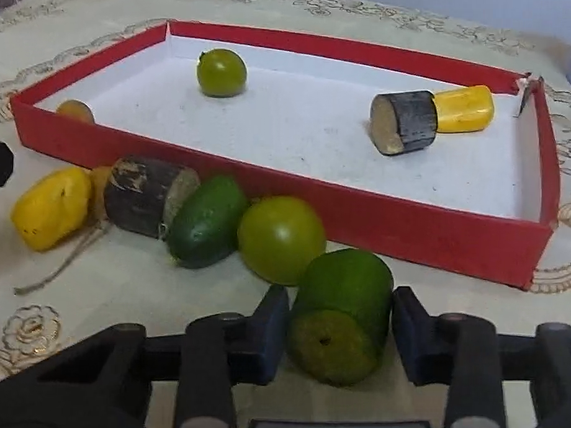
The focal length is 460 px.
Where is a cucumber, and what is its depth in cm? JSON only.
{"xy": [204, 221], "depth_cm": 18.0}
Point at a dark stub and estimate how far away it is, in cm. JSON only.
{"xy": [145, 193], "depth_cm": 18.3}
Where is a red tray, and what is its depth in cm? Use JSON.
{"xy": [291, 187], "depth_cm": 19.1}
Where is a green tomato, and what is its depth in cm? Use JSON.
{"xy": [282, 238], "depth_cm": 17.2}
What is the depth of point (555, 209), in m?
0.19
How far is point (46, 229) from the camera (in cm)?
17.4
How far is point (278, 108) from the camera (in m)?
0.32
